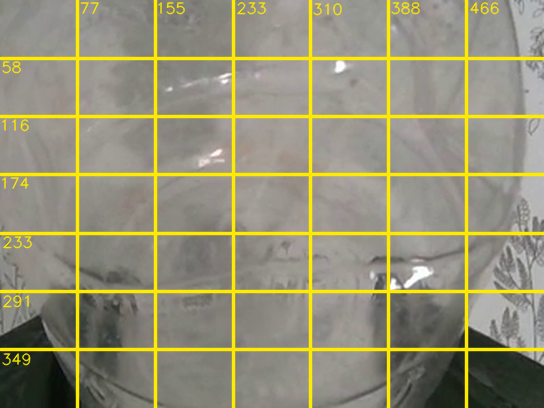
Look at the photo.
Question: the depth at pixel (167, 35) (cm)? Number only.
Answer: 25.2

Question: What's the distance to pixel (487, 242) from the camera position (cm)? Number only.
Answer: 28.4

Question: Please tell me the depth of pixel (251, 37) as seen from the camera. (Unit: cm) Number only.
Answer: 25.3

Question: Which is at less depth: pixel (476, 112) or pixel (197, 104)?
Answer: pixel (197, 104)

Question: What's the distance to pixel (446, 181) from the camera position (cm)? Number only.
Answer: 27.8

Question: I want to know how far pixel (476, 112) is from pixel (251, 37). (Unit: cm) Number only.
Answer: 10.3

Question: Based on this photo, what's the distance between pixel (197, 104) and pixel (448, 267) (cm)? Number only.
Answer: 12.7

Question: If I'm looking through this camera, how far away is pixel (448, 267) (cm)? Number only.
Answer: 27.9

